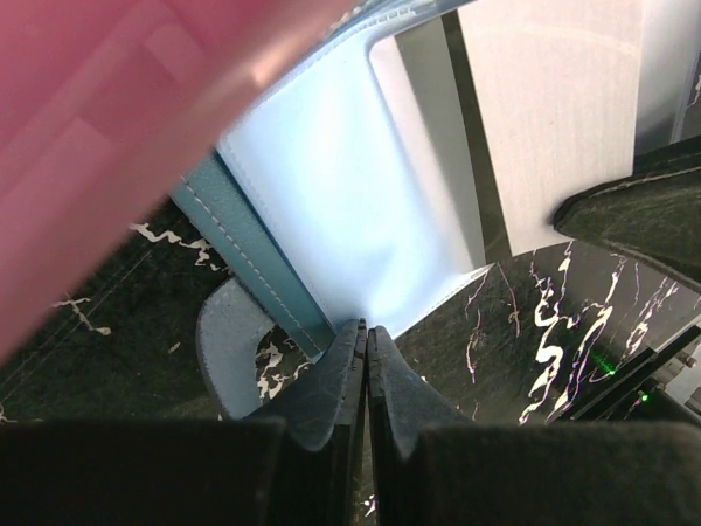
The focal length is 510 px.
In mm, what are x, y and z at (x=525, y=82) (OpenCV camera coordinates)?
(40, -41, 114)

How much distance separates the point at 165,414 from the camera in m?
0.133

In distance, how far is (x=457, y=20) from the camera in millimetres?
100

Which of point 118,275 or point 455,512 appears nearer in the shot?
point 455,512

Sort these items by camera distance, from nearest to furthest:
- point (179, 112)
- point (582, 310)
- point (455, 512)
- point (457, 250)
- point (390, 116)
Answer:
point (455, 512)
point (179, 112)
point (390, 116)
point (457, 250)
point (582, 310)

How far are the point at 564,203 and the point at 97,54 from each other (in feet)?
0.391

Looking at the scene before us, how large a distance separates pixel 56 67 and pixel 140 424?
0.215 ft

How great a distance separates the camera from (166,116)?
88mm

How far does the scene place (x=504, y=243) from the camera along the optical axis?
0.156 meters

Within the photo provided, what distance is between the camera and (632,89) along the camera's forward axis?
119 millimetres

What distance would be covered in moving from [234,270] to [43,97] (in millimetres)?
50

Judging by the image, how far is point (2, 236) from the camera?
0.087m

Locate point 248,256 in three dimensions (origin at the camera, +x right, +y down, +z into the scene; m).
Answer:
(-0.023, -0.001, 0.114)

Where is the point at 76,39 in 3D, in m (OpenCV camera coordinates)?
(-0.040, -0.033, 0.076)

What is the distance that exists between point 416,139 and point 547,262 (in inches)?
4.45

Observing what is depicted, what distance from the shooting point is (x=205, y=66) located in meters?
0.087

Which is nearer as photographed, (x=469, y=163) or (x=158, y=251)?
(x=158, y=251)

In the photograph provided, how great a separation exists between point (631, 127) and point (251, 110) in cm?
9.6

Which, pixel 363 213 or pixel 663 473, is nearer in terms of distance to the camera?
pixel 663 473

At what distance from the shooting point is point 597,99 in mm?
120

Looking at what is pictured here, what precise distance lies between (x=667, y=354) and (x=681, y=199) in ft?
1.215

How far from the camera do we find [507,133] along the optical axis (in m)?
0.123

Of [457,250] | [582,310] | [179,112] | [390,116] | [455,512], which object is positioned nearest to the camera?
[455,512]
